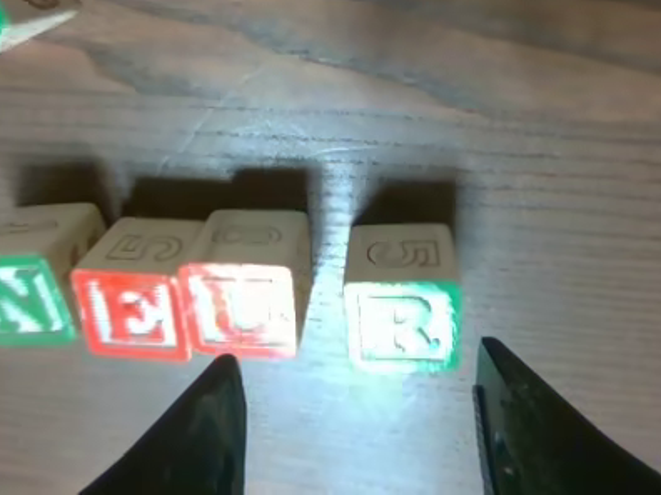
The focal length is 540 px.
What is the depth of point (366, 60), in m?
0.14
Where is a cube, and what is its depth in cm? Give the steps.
Pixel: (9, 270)
Opposite edges: (24, 209), (24, 345)
Span in pixels = 345 - 209 = 136 px
True span: about 4.0 cm
Depth = focal length * true span / span in pixels = 540 * 4.0 / 136 = 15.9 cm
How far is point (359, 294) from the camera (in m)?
0.14
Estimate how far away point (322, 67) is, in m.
0.14
